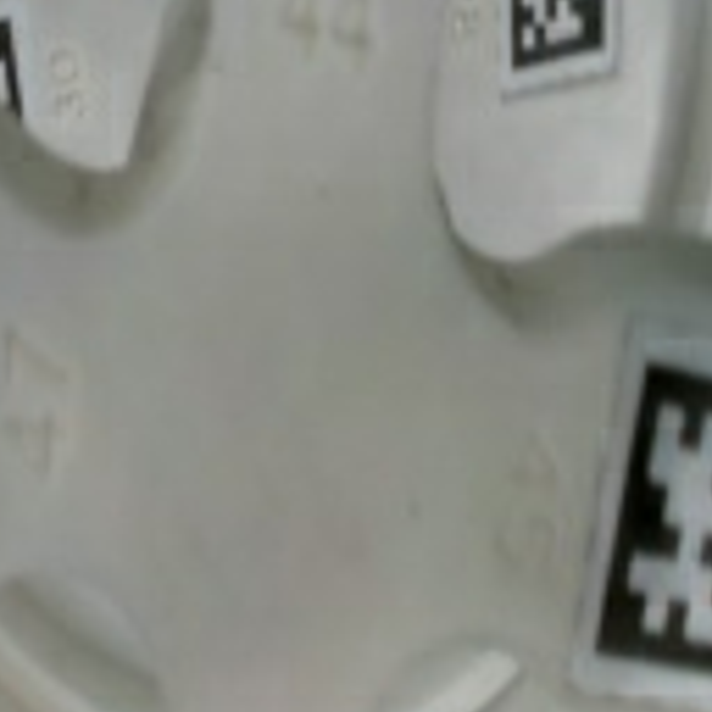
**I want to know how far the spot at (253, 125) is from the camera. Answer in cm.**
8.3

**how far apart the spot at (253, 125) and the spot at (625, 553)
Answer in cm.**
4.8

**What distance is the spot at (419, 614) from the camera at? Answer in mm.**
97

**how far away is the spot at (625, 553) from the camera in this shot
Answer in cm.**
9.7

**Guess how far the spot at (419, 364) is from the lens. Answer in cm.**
9.0

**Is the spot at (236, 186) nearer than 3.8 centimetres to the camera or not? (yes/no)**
no

